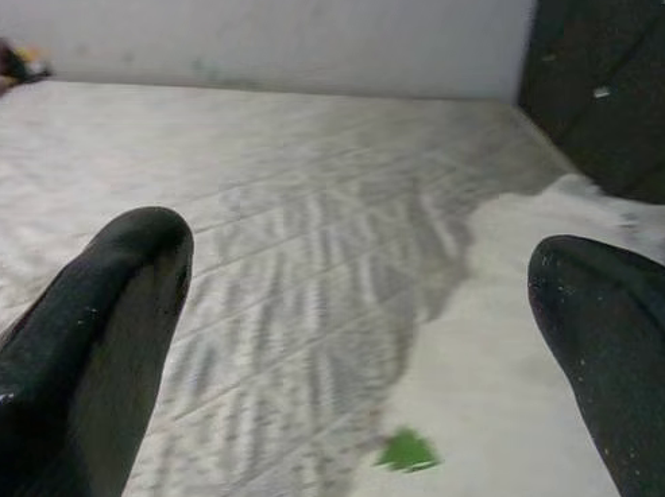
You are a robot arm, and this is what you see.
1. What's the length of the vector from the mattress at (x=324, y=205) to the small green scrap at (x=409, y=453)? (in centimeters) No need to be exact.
A string stretched from the mattress at (x=324, y=205) to the small green scrap at (x=409, y=453) would measure 58 cm.
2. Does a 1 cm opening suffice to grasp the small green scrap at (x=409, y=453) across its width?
no
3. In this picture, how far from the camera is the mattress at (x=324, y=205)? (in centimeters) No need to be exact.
The image puts the mattress at (x=324, y=205) at a depth of 95 cm.
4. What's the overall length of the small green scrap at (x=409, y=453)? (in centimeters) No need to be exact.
The true length of the small green scrap at (x=409, y=453), not its pixel size, is 4 cm.
